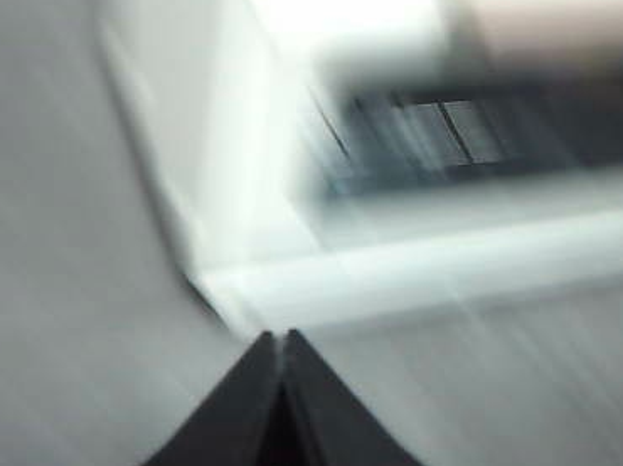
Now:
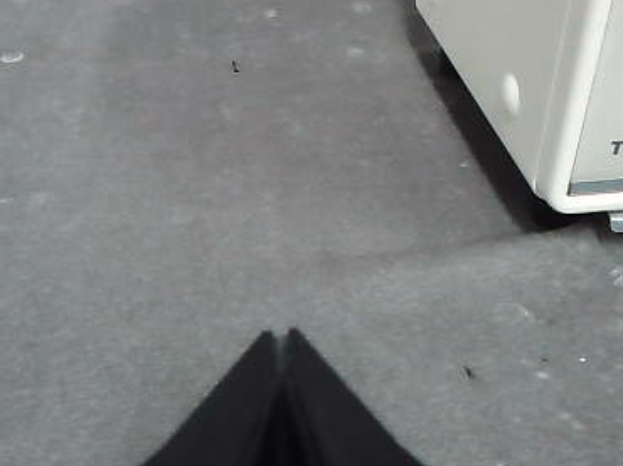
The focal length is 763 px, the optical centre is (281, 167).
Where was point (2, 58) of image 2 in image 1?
out of view
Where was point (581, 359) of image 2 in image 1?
hidden
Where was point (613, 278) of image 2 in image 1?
hidden
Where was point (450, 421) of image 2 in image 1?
out of view
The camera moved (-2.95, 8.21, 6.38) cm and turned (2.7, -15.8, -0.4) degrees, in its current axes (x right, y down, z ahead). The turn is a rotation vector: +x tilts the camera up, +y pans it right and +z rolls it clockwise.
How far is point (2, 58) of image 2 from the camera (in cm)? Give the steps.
Same point in image 1: out of view, so can't triangulate
Depth ≈ 48.6 cm
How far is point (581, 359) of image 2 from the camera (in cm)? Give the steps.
Same point in image 1: hidden, so can't triangulate
Depth ≈ 27.3 cm
